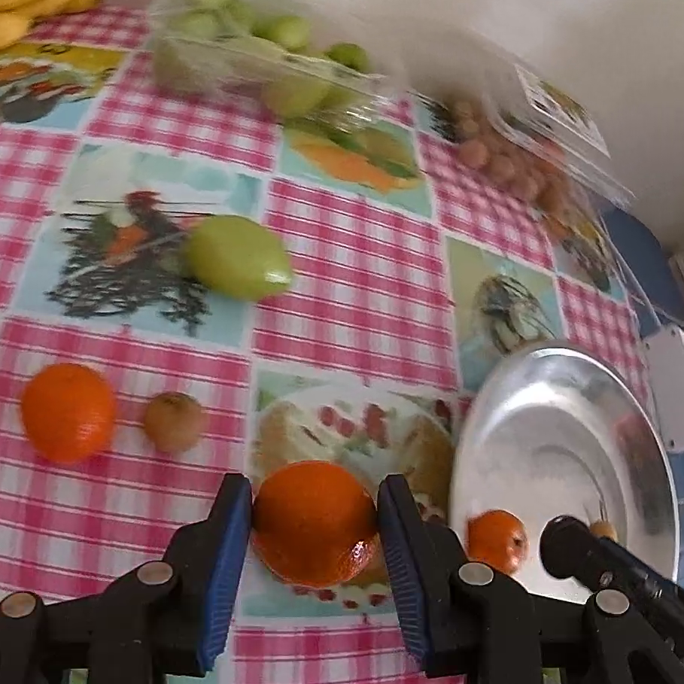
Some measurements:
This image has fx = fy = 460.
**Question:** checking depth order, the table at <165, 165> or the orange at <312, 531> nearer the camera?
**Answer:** The orange

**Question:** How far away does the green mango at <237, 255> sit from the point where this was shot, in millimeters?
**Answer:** 207 millimeters

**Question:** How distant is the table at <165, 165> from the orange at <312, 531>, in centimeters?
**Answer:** 22.8 centimeters

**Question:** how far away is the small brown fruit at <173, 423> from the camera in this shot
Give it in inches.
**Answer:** 7.0 inches

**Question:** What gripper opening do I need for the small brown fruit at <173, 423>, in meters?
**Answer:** 0.026 meters

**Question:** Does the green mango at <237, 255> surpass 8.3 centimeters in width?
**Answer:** No

